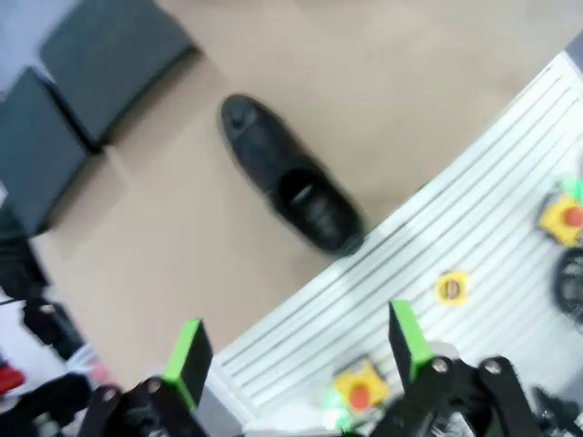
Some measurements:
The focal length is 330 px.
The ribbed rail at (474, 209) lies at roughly fifty-four centimetres from the camera.
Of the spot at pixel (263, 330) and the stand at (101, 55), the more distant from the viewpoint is the spot at pixel (263, 330).
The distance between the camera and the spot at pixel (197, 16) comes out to forty-eight centimetres.
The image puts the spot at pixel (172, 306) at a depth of fifty centimetres.
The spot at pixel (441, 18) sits forty-one centimetres from the camera.
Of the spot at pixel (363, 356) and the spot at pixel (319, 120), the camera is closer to the spot at pixel (319, 120).
